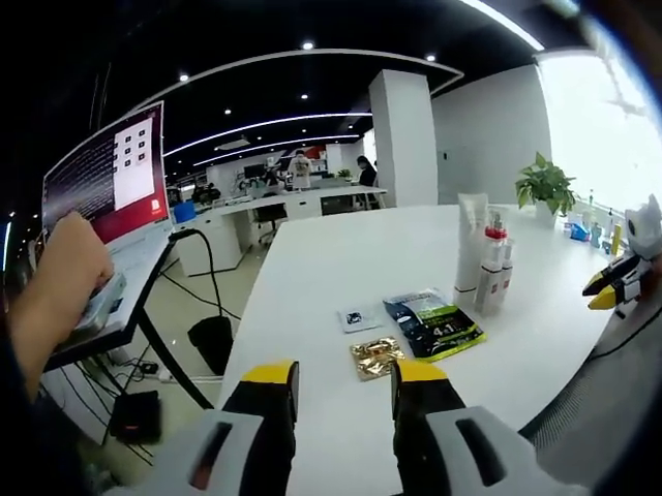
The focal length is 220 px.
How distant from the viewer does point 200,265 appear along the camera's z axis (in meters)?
2.37

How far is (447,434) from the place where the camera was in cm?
4.6

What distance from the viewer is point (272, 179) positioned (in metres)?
4.14

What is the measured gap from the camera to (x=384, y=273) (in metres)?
0.48

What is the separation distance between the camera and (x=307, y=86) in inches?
114.08

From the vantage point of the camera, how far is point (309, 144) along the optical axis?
16.110 ft

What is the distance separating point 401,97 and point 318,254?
2.76 metres

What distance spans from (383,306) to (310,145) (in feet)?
18.11

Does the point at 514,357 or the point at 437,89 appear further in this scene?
the point at 437,89

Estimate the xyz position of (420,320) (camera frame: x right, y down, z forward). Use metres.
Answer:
(0.120, 0.090, 0.307)

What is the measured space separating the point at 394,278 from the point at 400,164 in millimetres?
2527

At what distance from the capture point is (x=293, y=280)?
1.618 feet

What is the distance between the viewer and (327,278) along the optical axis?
19.04 inches

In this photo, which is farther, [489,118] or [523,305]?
[489,118]

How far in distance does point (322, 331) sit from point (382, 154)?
3.00m

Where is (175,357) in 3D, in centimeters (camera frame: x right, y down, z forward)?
(-118.5, 68.5, 111.9)

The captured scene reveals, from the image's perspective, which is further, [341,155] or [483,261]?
[341,155]
